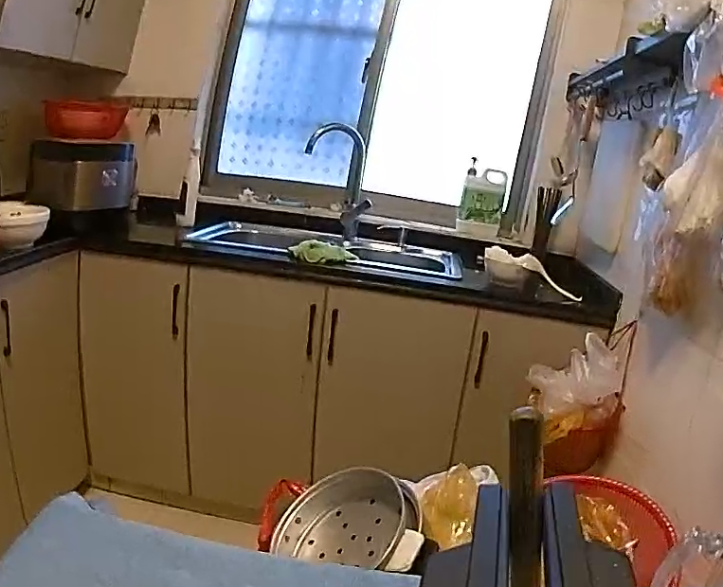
From the lens, the steel steamer near x=345, y=524 is about 0.83 m away.
The point at x=145, y=412 lies at roughly 1.53 m from the camera.
From the look of it, the point at x=205, y=416 is 1.50 m from the camera.
The nearer to the camera, of the point at x=566, y=383 and the point at x=360, y=268, is the point at x=566, y=383.
